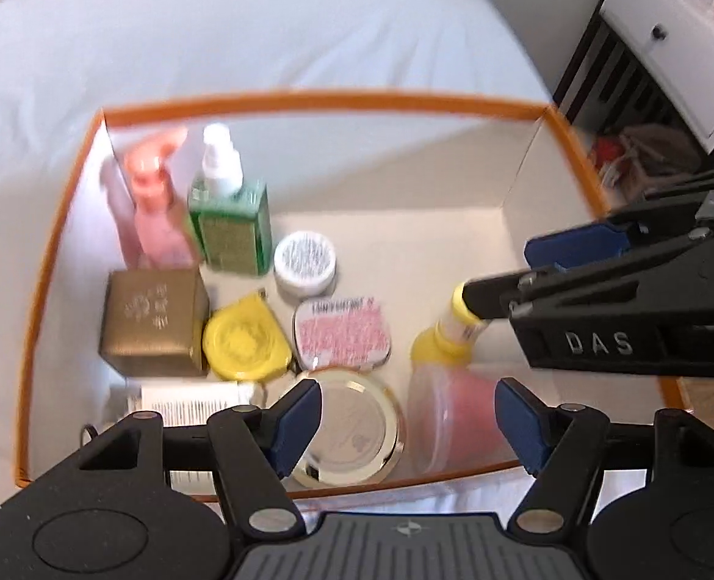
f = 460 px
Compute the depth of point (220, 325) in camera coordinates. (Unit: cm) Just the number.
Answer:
26.0
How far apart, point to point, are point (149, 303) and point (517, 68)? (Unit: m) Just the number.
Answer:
0.463
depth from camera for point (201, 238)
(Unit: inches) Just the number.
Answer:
10.8
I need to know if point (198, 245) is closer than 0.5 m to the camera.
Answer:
yes
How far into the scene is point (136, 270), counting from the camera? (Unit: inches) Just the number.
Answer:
9.8
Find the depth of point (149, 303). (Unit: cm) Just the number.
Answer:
24.0
